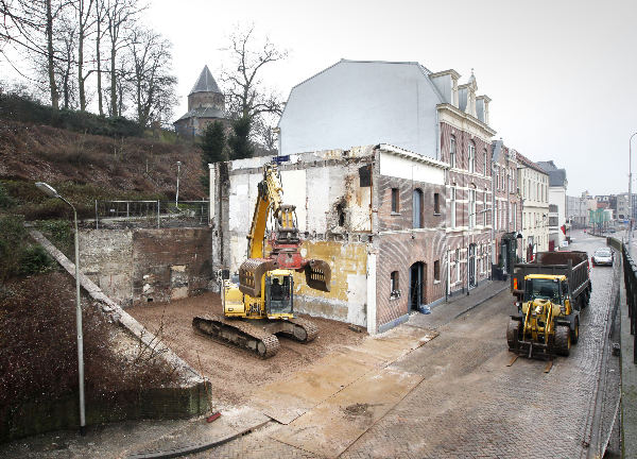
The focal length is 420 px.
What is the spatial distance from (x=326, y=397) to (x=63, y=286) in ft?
32.3

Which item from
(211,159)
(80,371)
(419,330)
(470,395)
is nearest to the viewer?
(80,371)

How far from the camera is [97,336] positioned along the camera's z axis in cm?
1163

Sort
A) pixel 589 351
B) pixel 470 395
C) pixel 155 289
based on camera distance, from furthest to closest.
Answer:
pixel 155 289 → pixel 589 351 → pixel 470 395

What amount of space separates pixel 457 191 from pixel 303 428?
764 inches

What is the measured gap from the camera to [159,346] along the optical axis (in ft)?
40.2

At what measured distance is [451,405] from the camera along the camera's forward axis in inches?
458

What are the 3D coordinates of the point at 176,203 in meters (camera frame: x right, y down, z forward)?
(-9.49, -1.74, 28.09)

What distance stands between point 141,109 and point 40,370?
40.8m

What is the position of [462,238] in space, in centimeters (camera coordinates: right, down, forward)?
(917, 58, 2675)

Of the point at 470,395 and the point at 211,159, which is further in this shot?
the point at 211,159

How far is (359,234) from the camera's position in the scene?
724 inches

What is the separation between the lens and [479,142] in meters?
29.2

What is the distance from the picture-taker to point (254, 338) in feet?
48.5

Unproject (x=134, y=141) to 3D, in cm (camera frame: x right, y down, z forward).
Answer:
(-1648, -784, 3756)

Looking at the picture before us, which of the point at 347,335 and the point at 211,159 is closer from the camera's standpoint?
the point at 347,335

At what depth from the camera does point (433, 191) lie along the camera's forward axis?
2312 cm

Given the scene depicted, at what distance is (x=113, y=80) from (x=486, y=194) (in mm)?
33803

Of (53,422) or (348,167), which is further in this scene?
(348,167)

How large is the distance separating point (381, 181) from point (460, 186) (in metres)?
10.1

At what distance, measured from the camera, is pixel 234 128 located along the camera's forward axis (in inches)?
1268

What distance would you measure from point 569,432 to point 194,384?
363 inches

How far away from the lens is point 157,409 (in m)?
10.4
